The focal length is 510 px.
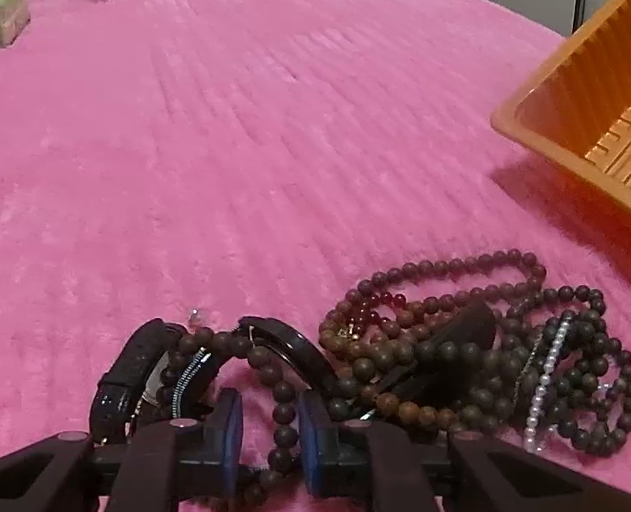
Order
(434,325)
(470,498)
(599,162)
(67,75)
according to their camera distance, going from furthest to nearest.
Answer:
(67,75) > (599,162) > (434,325) > (470,498)

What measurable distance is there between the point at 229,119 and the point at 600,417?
0.313m

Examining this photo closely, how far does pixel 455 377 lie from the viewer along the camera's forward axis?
0.172 meters

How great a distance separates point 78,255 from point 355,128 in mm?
203

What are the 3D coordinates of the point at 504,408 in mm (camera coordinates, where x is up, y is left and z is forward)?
(-53, -68, 166)

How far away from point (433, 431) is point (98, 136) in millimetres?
333

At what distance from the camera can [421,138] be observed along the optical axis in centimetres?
33.6

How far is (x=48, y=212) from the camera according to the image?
295 millimetres

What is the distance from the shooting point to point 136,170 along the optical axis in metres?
0.325

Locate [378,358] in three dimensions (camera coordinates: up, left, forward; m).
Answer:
(-0.035, -0.022, 0.173)

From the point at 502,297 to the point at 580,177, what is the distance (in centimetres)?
7.9

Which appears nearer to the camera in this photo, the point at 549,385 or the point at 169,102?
the point at 549,385

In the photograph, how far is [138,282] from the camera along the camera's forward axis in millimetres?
243

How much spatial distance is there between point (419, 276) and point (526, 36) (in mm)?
429

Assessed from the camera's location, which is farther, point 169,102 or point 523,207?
point 169,102

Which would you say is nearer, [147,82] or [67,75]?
[147,82]

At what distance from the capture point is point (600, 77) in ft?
0.948

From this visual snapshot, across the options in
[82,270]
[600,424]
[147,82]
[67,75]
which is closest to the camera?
[600,424]

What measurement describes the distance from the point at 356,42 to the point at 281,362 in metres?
0.408

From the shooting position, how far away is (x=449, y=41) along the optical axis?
0.488 meters

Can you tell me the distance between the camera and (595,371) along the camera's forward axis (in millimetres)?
177

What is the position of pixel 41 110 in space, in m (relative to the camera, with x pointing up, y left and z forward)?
(0.145, 0.262, 0.428)

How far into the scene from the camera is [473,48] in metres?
0.475
